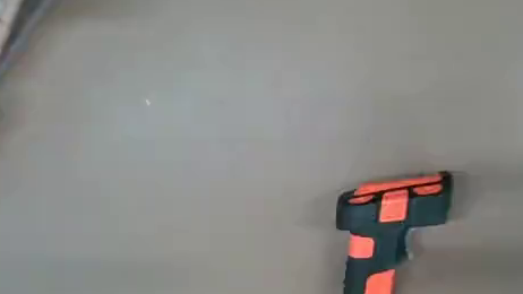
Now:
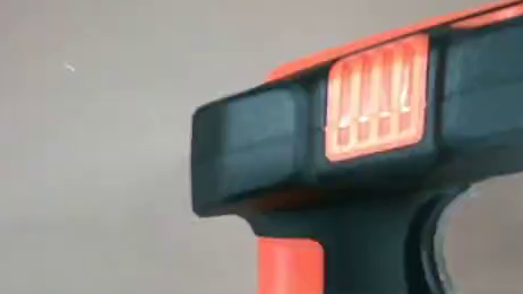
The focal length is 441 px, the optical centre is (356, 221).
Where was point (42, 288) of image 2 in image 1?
[126, 271]
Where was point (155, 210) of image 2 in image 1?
[211, 210]
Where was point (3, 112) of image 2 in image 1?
[89, 139]
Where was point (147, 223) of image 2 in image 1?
[205, 219]
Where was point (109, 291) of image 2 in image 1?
[178, 271]
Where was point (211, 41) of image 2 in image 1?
[247, 79]
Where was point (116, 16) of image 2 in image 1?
[172, 61]
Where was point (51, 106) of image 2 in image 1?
[125, 133]
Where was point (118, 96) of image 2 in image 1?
[177, 124]
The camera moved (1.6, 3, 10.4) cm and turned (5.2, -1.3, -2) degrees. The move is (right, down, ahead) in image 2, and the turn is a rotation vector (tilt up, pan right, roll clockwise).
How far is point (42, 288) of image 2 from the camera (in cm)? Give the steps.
Same point in image 1: (126, 271)
Lens distortion: small
Without the rotation = (126, 271) rotated by (-5.2, 1.3, 2) degrees = (133, 303)
Shift in x = 133 − 42 = 91 px
Pixels from centre = 133 − 356 = -223 px
Depth = (focal length × move right − pixels from centre × move ahead) ÷ shift = (441 × 1.6 − (-223) × 10.4) ÷ 91 = (705.6 − (-2319.2)) ÷ 91 = 3024.8 ÷ 91 = 33.2 cm
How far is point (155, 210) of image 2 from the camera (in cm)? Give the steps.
Same point in image 1: (211, 210)
Lens distortion: small
Without the rotation = (211, 210) rotated by (-5.2, 1.3, 2) degrees = (222, 245)
Shift in x = 222 − 155 = 67 px
Pixels from centre = 222 − 356 = -134 px
Depth = (focal length × move right − pixels from centre × move ahead) ÷ shift = (441 × 1.6 − (-134) × 10.4) ÷ 67 = (705.6 − (-1393.6)) ÷ 67 = 2099.2 ÷ 67 = 31.3 cm
